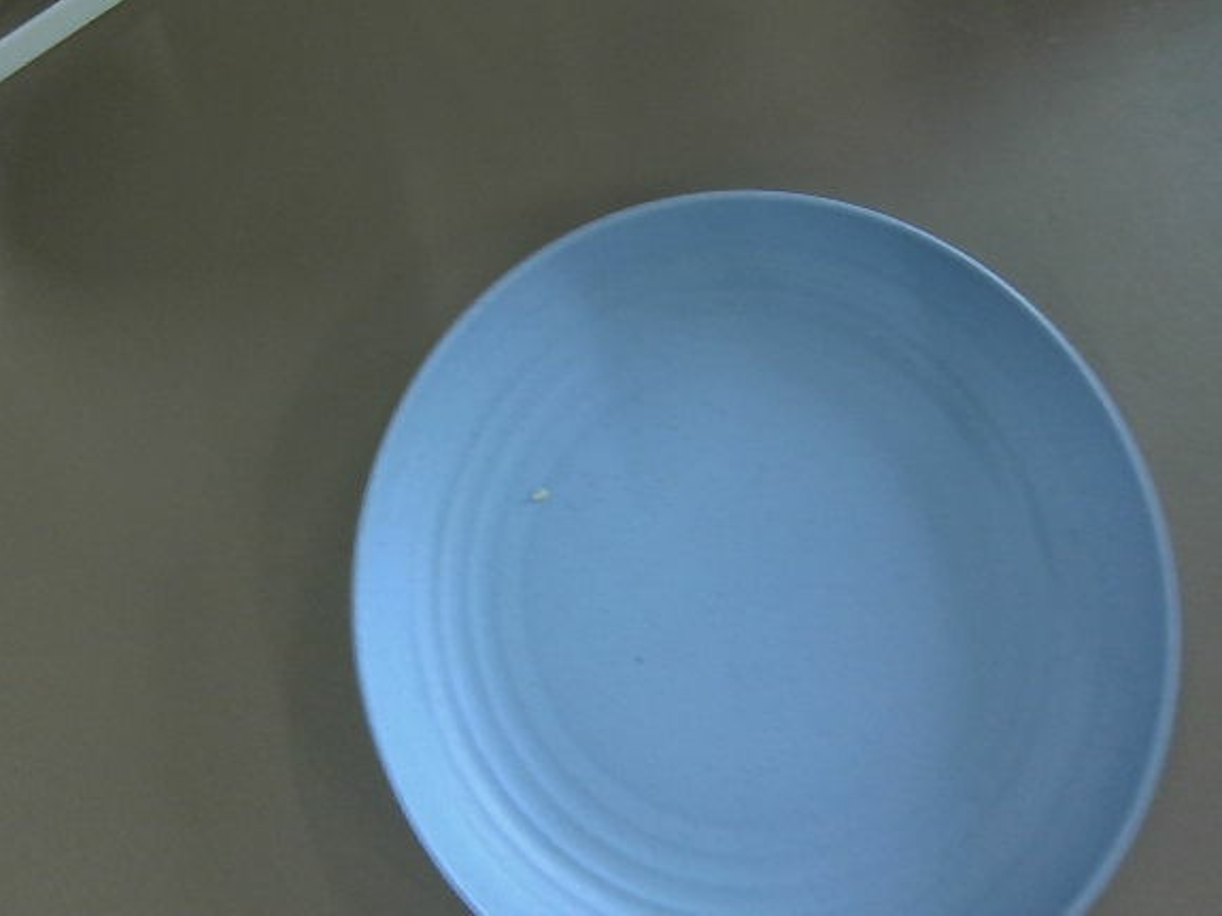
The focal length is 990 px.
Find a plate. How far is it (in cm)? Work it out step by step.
Location: (766, 577)
Opposite edges: (355, 553), (1169, 553)
Span in pixels = 1169 - 355 = 814 px
Physical span ~ 22.9 cm
Depth = focal length * physical span / span in pixels = 990 * 22.9 / 814 = 27.9 cm
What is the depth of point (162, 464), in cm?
28.8
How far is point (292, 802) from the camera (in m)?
0.280
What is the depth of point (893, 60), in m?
0.314
